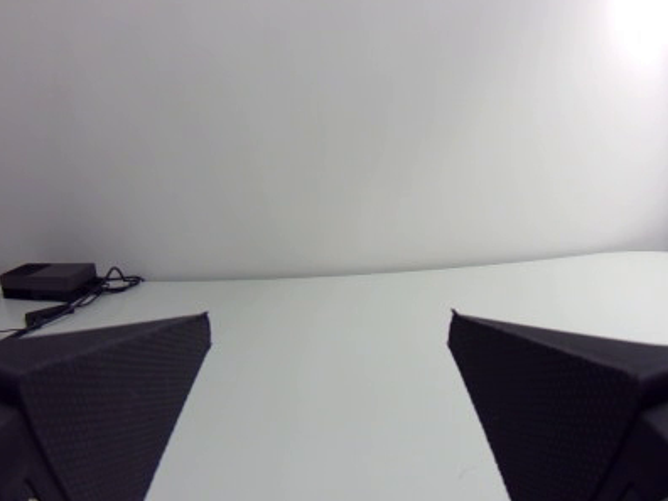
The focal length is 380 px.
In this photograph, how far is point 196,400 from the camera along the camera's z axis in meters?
0.38

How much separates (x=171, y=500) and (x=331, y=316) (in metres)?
0.40

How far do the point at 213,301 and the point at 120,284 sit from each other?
0.26 m

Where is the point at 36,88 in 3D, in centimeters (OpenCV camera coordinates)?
(-72.5, -37.9, 65.9)

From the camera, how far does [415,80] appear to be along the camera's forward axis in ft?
2.34

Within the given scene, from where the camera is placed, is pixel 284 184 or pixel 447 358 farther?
pixel 284 184

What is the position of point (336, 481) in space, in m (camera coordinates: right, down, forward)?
(0.003, 0.188, 0.271)

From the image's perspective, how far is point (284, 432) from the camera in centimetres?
33.5

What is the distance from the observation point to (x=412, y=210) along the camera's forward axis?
2.574ft

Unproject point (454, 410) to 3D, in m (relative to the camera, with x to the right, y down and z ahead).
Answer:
(0.121, 0.163, 0.350)

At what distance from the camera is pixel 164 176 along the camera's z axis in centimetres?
73.9

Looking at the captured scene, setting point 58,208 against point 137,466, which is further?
point 58,208

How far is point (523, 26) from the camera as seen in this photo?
0.68 metres

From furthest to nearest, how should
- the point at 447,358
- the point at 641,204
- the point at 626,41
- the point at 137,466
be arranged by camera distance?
the point at 641,204, the point at 626,41, the point at 447,358, the point at 137,466

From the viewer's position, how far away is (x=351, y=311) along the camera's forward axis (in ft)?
2.03

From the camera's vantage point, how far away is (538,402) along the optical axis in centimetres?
6.5

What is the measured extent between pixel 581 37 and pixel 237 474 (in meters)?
1.07

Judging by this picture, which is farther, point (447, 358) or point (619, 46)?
point (619, 46)

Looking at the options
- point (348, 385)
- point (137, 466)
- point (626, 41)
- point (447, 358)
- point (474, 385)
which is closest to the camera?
point (137, 466)

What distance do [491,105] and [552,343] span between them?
0.80m

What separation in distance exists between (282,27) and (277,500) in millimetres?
766

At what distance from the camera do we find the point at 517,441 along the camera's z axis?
72 millimetres

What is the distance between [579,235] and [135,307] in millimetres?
1009
